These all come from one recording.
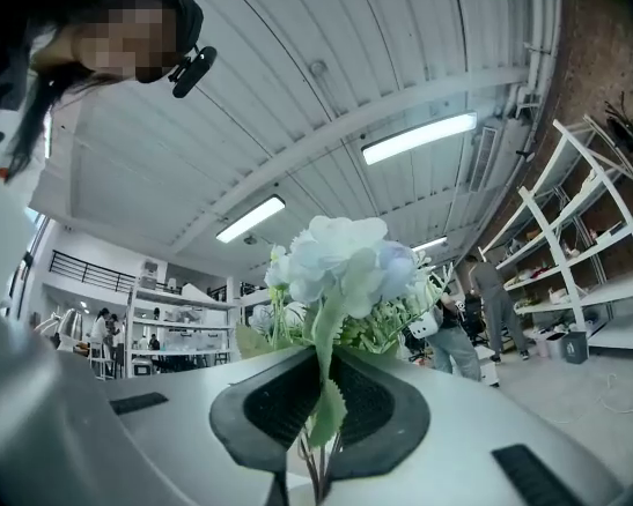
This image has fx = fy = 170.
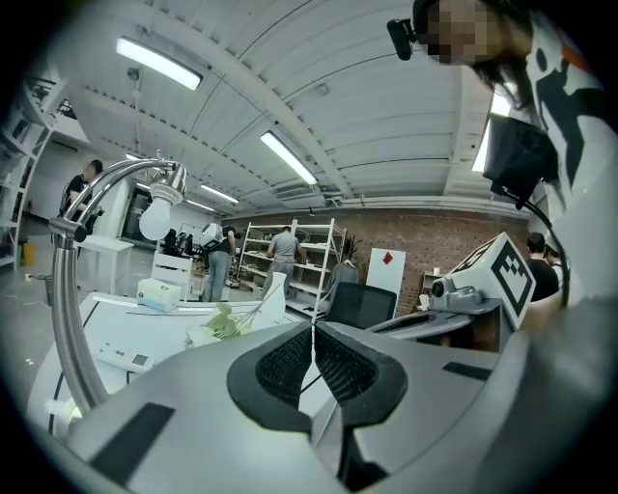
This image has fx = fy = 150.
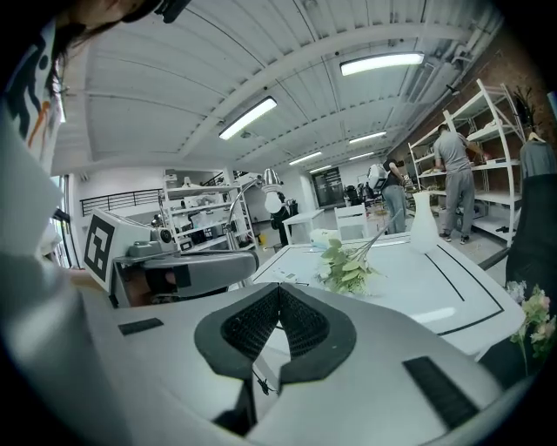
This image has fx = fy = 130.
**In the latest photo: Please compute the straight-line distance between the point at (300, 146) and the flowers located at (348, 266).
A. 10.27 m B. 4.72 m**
B

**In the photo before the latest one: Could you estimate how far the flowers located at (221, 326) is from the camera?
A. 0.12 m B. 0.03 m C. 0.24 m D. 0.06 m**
C

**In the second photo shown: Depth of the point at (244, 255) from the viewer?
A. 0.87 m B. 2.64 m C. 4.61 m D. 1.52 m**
C

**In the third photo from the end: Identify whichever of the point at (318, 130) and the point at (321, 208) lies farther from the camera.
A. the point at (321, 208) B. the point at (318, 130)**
A

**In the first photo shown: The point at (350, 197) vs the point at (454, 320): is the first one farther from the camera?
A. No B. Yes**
B

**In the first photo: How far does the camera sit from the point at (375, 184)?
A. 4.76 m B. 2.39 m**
B

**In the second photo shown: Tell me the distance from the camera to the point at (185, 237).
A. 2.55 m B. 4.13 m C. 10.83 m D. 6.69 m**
B

